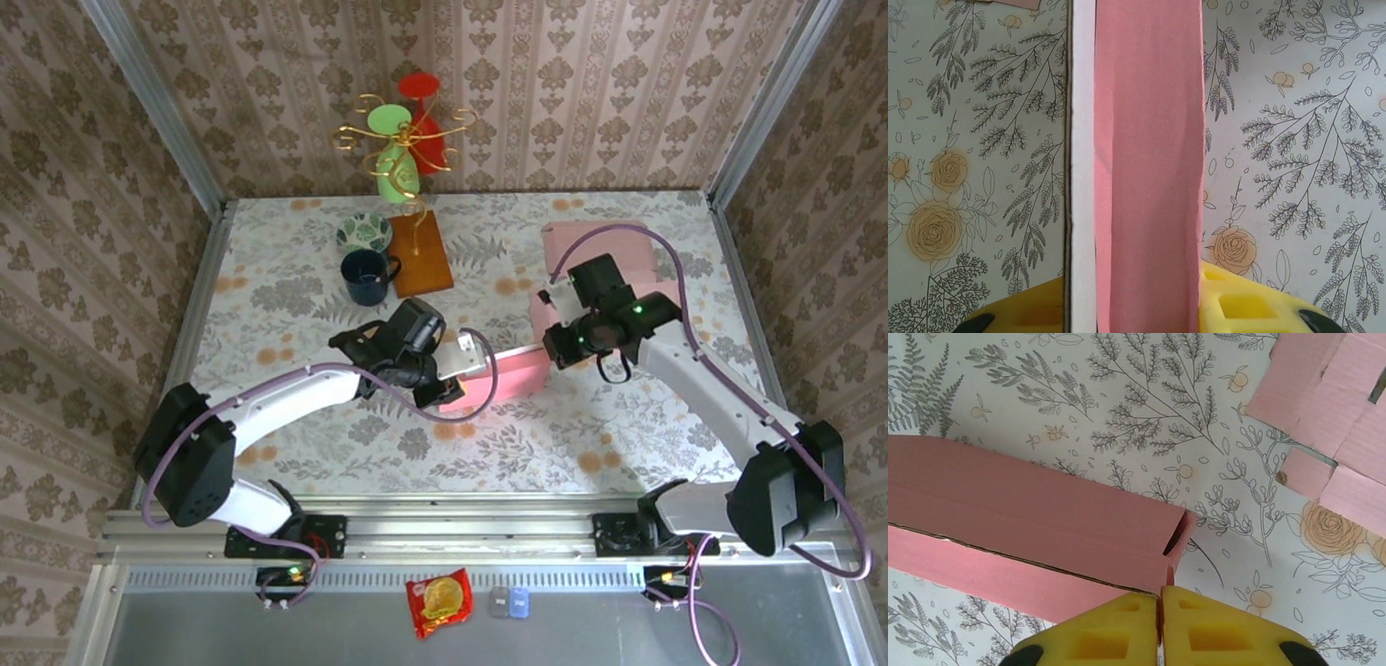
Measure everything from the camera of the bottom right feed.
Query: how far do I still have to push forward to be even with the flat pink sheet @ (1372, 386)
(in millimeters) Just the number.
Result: 139
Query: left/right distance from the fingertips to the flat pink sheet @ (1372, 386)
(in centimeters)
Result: right by 12.9
